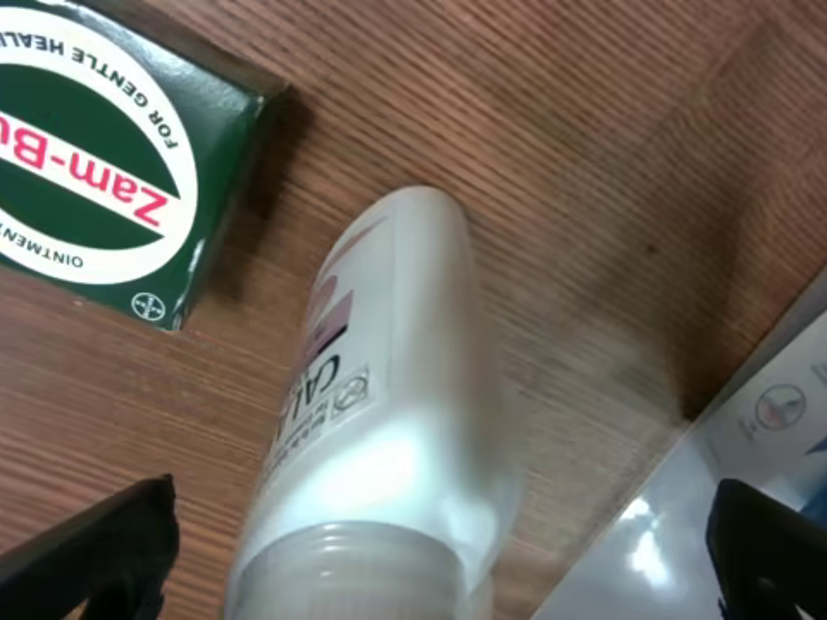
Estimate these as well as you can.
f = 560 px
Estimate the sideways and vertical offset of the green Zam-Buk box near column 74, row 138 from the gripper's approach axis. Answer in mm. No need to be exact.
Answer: Go 73 mm left and 54 mm up.
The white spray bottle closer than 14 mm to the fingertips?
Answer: no
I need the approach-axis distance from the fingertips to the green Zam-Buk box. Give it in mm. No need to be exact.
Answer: That'd be 44 mm.
